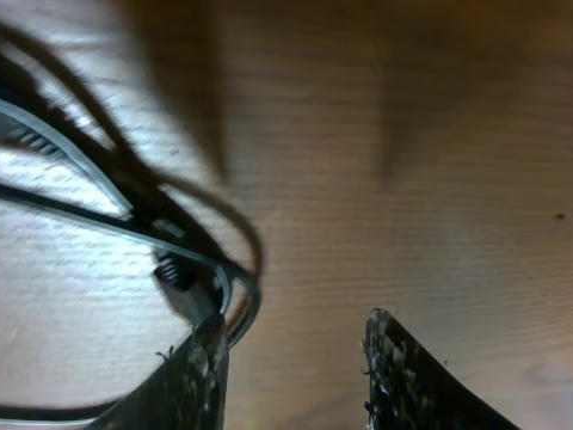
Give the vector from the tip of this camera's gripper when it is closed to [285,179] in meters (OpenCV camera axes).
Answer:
(-0.001, -0.045, 0.020)

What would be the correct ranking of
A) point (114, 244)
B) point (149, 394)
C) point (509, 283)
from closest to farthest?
point (149, 394) → point (114, 244) → point (509, 283)

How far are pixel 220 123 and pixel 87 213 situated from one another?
4.4cm

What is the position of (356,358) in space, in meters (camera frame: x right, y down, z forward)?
(0.036, 0.074, 0.198)

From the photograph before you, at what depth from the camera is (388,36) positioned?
0.095 metres

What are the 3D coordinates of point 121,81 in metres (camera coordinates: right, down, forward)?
(-0.037, -0.030, 0.087)

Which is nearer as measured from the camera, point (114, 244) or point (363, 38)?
point (363, 38)

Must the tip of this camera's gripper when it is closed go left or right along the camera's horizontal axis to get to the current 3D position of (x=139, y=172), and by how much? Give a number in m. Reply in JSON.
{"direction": "left", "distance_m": 0.039}

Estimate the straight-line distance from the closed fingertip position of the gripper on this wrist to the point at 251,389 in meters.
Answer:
0.110

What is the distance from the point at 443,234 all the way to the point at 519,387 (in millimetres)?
224

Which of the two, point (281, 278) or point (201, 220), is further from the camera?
point (281, 278)

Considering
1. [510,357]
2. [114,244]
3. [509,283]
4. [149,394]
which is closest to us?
[149,394]

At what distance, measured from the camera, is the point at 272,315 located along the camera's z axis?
0.513 ft

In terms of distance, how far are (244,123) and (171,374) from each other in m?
0.061

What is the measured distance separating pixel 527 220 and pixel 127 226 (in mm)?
153

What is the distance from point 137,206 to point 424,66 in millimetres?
87

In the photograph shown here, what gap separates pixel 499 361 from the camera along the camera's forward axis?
0.819 feet

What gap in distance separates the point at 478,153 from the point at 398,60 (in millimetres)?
49

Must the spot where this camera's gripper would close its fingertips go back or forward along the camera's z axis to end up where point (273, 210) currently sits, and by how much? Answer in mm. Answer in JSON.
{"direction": "forward", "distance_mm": 27}

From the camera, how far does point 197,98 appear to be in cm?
9.4

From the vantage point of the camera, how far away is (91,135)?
0.304ft

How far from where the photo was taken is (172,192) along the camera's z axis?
0.356 feet

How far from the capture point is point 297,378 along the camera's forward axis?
19.5cm

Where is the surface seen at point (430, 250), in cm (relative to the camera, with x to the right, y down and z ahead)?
(5.8, 1.4, 15.5)

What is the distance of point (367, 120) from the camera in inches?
4.29

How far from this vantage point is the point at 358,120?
10.8 cm

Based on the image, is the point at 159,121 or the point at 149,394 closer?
the point at 149,394
